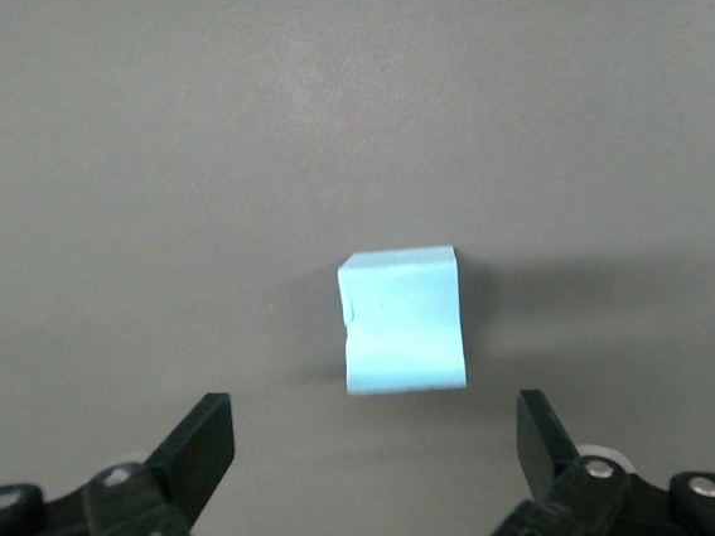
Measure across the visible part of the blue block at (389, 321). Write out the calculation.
Real span ≈ 5.4 cm
Edge pixels: (344, 325), (460, 316)
Apparent span = √((460 - 344)² + (325 - 316)²) = 116 px
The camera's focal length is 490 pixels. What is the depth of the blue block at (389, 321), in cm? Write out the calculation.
Depth = focal length × real span / apparent span = 490 × 5.4 / 116 = 22.8 cm
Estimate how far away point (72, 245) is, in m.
0.296
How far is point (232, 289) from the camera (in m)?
0.295
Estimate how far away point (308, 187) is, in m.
0.287
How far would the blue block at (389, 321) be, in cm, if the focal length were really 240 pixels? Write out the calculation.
Depth = focal length × real span / apparent span = 240 × 5.4 / 116 = 11.2 cm
